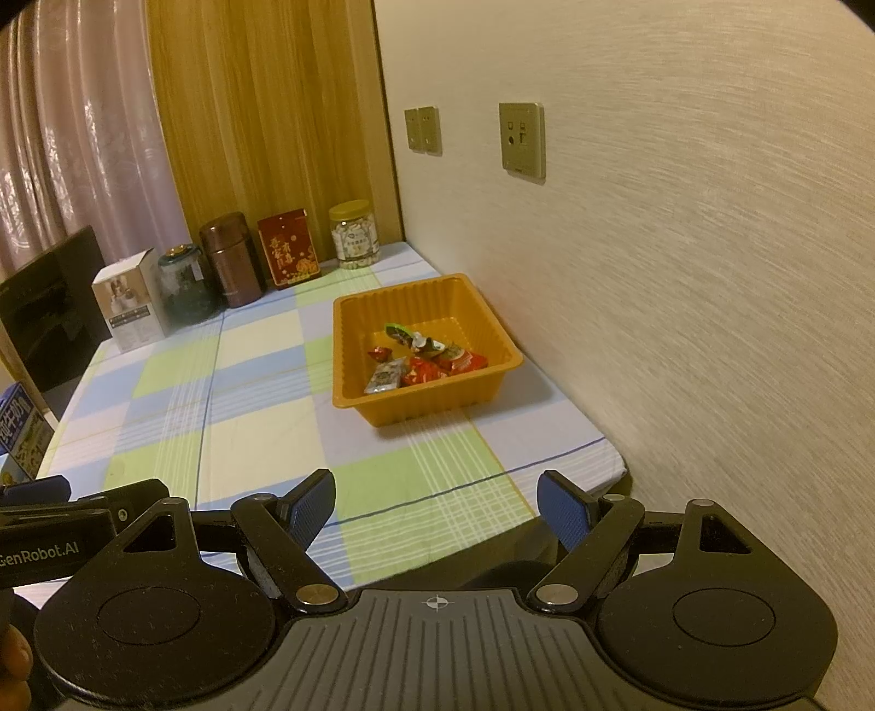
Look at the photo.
Is the orange tray @ (350, 350) more than 90 millimetres wide? (Y/N)
=> Y.
What is the camera-frame offset (left/right, up/down, forward/back) of the orange tray @ (350, 350) relative to the snacks @ (421, 360)? (in mm) No need to be exact. Use signs: + is right and up and forward.
=> [-96, +14, +2]
